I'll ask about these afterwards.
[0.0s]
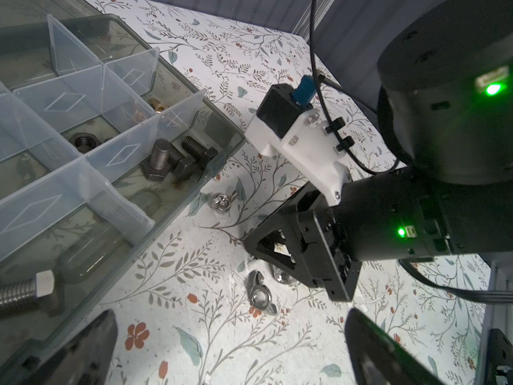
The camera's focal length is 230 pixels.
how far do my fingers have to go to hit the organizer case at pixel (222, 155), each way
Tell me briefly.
Approximately 0.3 inches left, 0.6 inches up and 6.0 inches forward.
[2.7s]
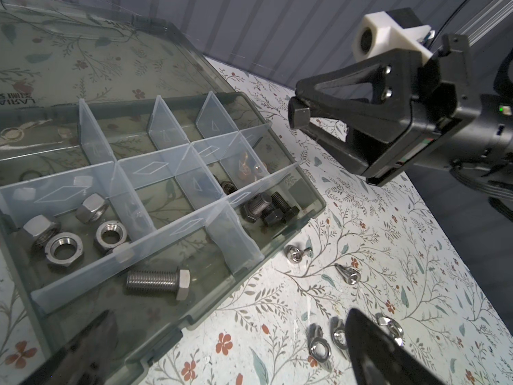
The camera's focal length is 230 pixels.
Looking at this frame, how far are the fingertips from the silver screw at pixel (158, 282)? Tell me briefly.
approx 4.3 inches
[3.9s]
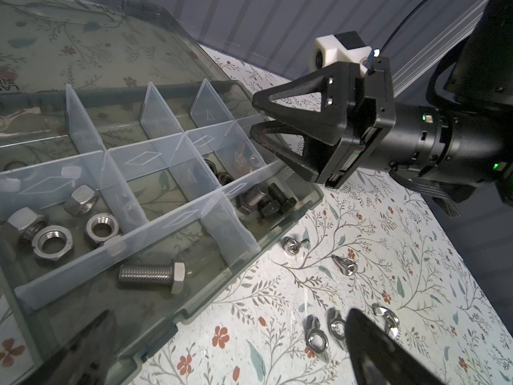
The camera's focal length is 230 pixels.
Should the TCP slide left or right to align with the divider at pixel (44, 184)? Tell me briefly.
Going by the photo, left.
